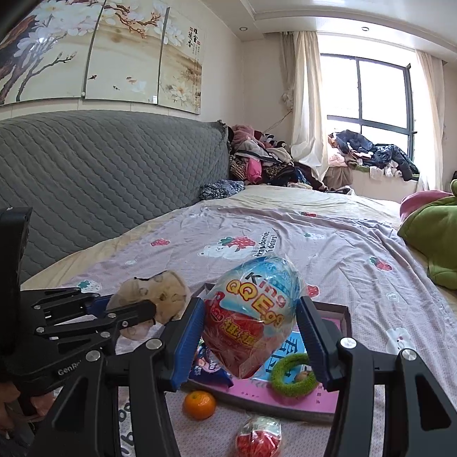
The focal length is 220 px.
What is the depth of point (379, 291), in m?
0.439
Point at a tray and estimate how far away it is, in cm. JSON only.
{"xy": [345, 316], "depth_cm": 36.3}
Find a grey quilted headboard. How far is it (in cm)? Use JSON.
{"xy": [96, 176], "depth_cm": 67.9}
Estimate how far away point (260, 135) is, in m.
2.080
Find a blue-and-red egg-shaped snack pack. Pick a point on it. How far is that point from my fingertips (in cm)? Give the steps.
Where the fingertips would meet: at (253, 305), depth ≈ 12.9 cm
Blue-and-red egg-shaped snack pack: at (254, 313), depth ≈ 10.5 cm
Forward = object depth − fingertip depth = 10.5 − 12.9 = -2.4 cm
Right of the fingertips ≈ 0.0 cm
Down from the fingertips ≈ -0.3 cm
Total distance = √(forward² + right² + down²) = √((-2.4)² + 0.0² + (-0.3)²) = 2.4 cm
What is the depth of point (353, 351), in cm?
6.7
